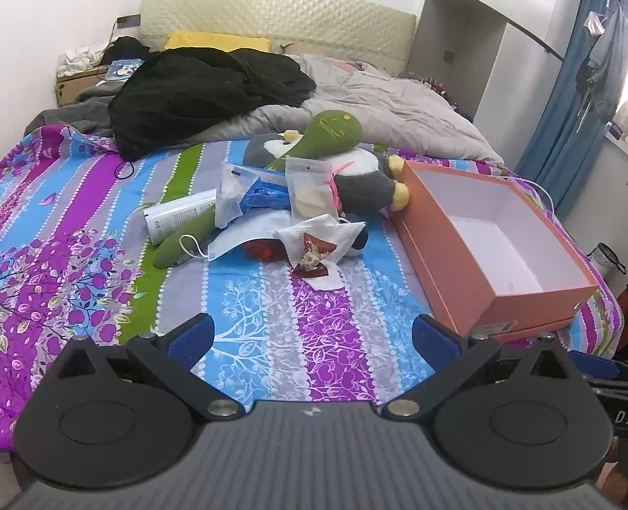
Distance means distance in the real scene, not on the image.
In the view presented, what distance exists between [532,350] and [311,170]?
44.1cm

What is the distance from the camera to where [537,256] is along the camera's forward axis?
20.89 inches

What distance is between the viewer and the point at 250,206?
16.75 inches

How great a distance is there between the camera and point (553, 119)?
1.71 metres

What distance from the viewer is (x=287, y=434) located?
0.176ft

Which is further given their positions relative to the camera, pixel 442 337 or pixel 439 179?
pixel 439 179

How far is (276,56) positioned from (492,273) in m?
1.00

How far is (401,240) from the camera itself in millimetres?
552

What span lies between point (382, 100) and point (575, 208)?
2039 millimetres

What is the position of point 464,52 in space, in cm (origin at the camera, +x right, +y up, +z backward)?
(112.3, 149.7, -170.6)

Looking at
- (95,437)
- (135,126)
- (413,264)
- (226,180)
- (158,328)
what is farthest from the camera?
(135,126)

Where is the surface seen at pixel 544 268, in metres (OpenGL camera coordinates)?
(0.484, -0.032, -0.508)

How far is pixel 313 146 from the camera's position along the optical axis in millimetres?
520

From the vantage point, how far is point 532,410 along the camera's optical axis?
50 mm

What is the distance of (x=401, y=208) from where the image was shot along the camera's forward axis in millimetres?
528

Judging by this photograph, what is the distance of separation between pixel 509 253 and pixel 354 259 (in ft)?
1.27

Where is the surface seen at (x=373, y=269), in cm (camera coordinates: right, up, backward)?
(9.2, -2.2, -46.9)

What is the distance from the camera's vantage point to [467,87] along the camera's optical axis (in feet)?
5.82

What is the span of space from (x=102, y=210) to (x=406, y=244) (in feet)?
1.84

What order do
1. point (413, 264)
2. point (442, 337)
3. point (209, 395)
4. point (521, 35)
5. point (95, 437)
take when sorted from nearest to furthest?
point (95, 437) → point (209, 395) → point (442, 337) → point (413, 264) → point (521, 35)

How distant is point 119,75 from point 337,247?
5.082 feet

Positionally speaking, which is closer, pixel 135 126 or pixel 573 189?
pixel 135 126
